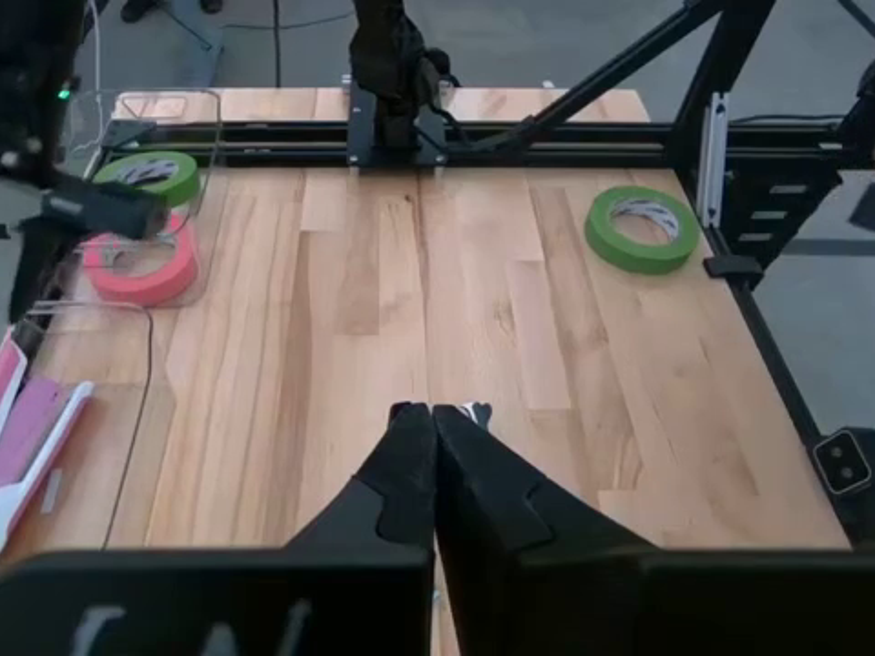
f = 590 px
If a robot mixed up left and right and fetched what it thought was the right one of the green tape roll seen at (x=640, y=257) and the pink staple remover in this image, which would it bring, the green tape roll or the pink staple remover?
The pink staple remover.
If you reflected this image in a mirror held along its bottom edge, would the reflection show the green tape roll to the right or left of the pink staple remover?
Right.
